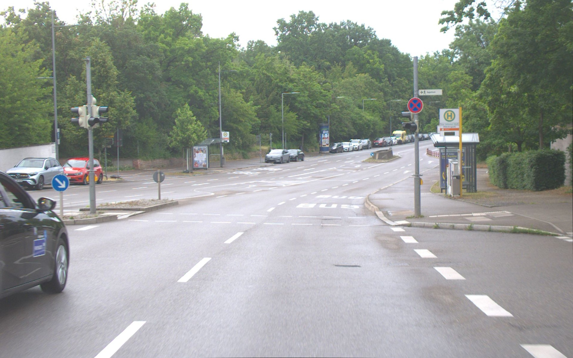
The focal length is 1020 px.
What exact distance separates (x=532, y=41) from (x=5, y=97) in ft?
129

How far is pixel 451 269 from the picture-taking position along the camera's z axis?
14.3 metres

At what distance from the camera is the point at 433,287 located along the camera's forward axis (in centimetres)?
1228

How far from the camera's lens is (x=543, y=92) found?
140ft

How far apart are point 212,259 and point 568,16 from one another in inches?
909

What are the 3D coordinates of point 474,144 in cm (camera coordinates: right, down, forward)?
(868, -141, 4660)

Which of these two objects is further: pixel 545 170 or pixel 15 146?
pixel 15 146

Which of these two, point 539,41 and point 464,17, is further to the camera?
point 464,17

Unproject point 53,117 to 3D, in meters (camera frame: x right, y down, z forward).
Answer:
(-15.20, -3.78, 67.36)

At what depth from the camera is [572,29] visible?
3393 cm

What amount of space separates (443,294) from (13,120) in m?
56.6

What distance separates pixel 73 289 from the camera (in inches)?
473

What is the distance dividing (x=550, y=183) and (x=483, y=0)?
9.41 meters

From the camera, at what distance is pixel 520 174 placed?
52.0 meters

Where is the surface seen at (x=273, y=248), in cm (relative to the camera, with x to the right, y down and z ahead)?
(-20, 127, 1787)

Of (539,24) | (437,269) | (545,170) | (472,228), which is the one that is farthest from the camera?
(545,170)

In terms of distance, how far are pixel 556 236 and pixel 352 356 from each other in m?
13.3

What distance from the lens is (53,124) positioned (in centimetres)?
7205

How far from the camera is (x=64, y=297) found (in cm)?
1142

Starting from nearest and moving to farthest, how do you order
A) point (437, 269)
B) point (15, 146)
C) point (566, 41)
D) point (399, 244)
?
1. point (437, 269)
2. point (399, 244)
3. point (566, 41)
4. point (15, 146)

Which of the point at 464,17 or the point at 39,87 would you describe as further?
the point at 39,87

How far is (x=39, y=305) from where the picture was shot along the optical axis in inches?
402

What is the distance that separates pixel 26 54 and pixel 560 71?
42018 mm
